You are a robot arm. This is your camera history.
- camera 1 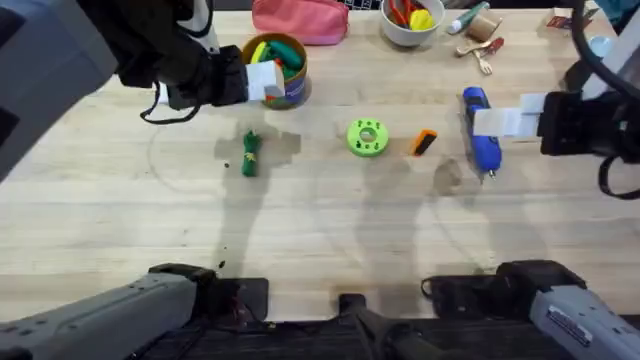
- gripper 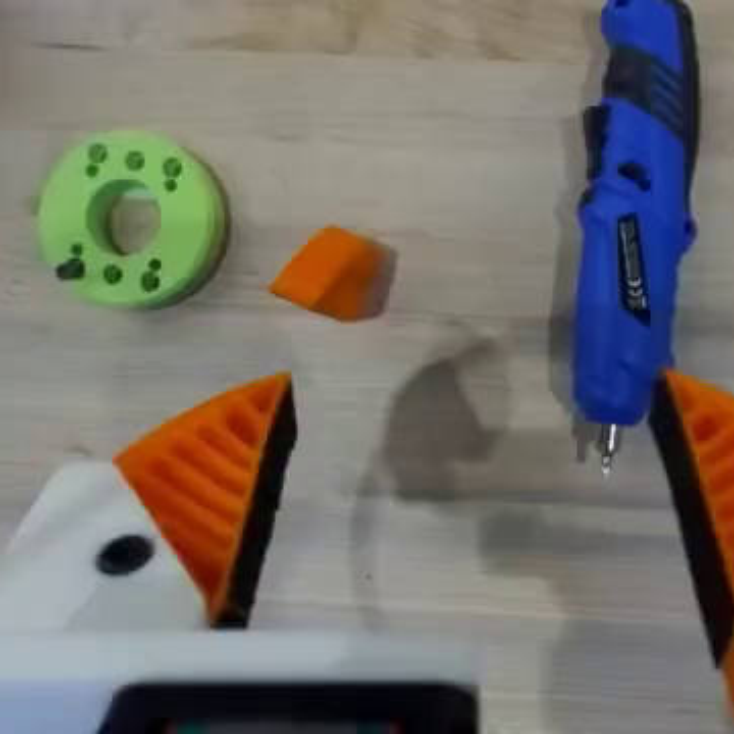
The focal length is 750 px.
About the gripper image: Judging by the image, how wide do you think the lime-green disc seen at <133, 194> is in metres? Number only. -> 0.093
